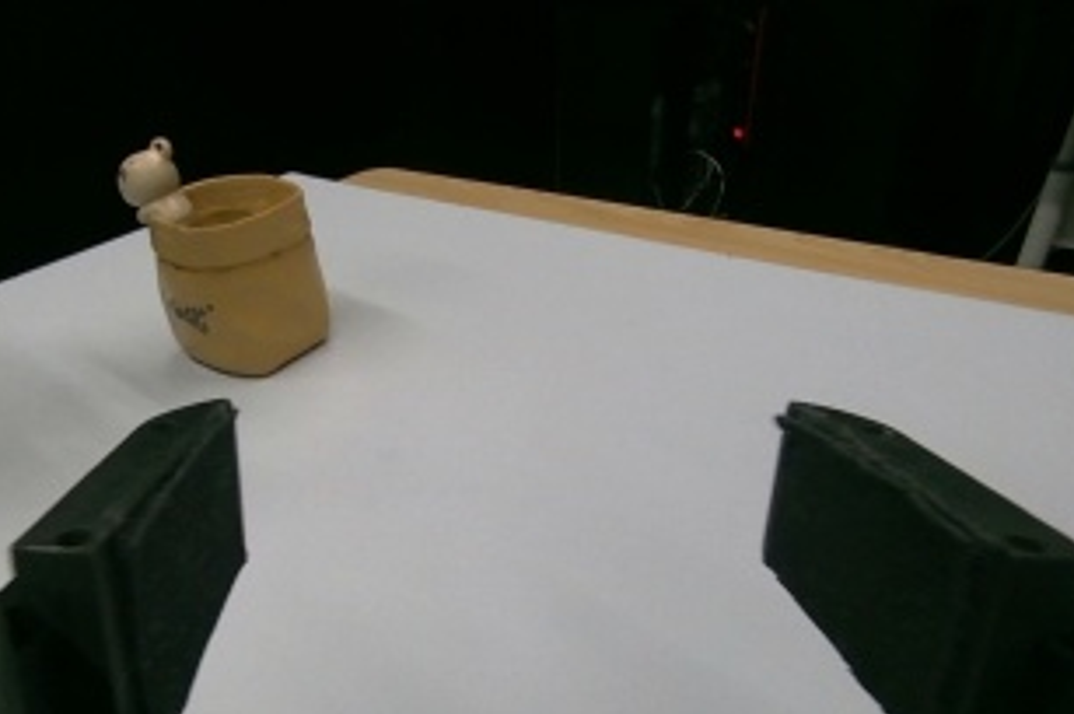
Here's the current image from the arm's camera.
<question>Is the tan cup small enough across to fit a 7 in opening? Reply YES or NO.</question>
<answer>YES.</answer>
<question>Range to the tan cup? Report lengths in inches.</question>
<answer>13.4 in.</answer>
